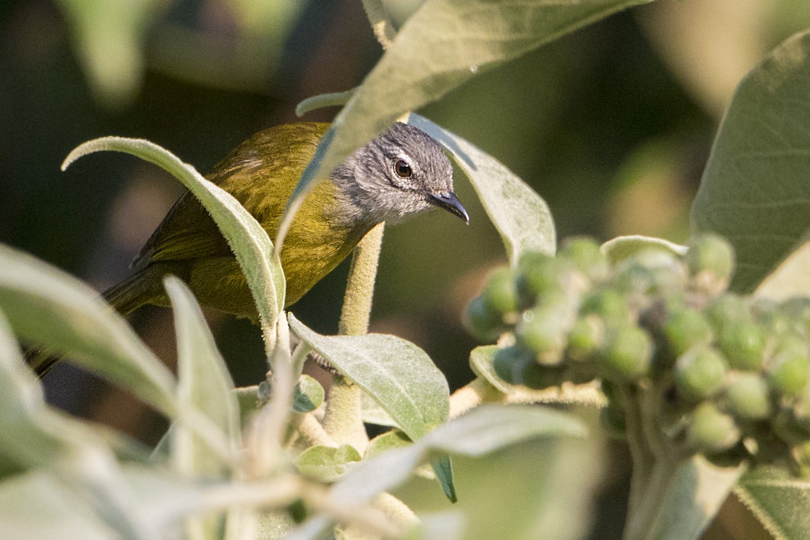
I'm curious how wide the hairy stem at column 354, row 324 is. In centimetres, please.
~1.0 cm
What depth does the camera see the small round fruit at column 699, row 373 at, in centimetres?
~36.1 cm
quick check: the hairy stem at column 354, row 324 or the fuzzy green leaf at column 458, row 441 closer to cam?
The fuzzy green leaf
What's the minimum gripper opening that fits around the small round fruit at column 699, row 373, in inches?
~0.5 in
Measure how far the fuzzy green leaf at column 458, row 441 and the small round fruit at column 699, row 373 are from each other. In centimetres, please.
~6.0 cm
